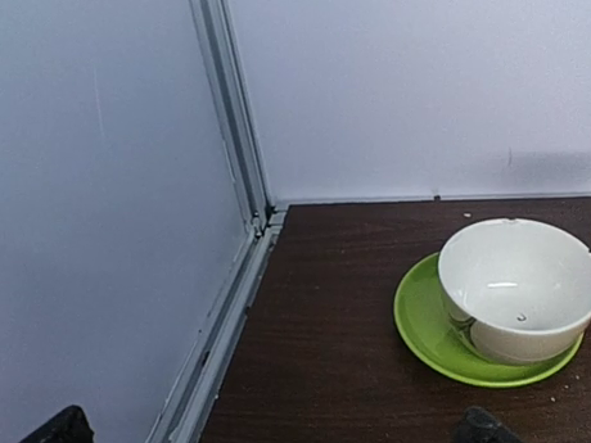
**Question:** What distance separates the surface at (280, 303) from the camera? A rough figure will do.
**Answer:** Roughly 37 cm from the viewpoint.

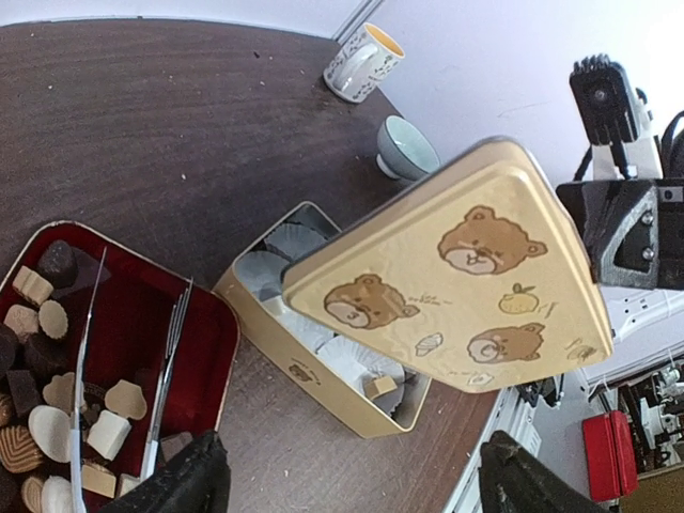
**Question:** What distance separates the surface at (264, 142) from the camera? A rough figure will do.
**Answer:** Roughly 39 cm from the viewpoint.

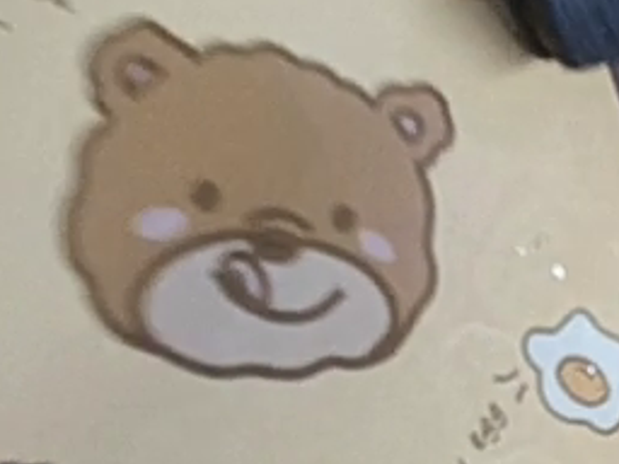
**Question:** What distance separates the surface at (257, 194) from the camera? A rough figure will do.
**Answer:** Roughly 10 cm from the viewpoint.

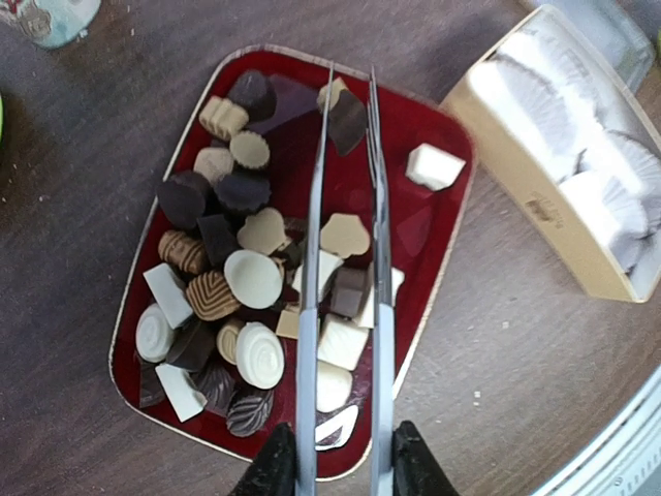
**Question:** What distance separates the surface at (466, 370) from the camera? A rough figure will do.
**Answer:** Roughly 21 cm from the viewpoint.

